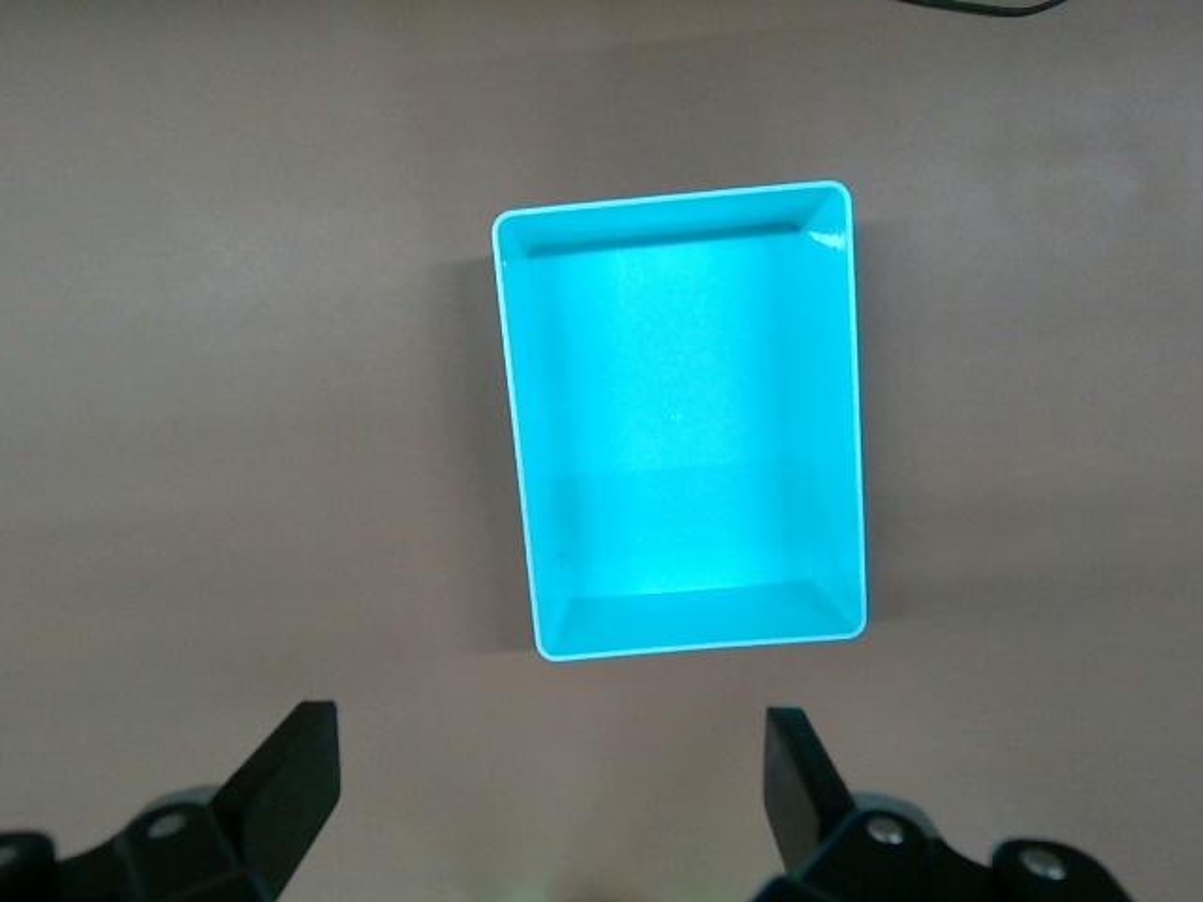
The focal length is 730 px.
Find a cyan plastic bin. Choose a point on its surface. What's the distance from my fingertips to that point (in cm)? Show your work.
Where the fingertips would meet: pixel (557, 718), depth ≈ 16.4 cm
Cyan plastic bin: pixel (679, 327), depth ≈ 60.6 cm
Ahead = object depth − fingertip depth = 60.6 − 16.4 = 44.2 cm
Right of the fingertips ≈ 7.2 cm
Down from the fingertips ≈ -16.5 cm
Total distance = √(ahead² + right² + down²) = √(44.2² + 7.2² + (-16.5)²) = 47.7 cm
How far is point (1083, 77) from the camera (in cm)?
57.2
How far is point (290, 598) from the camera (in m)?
0.646
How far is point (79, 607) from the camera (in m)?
0.651
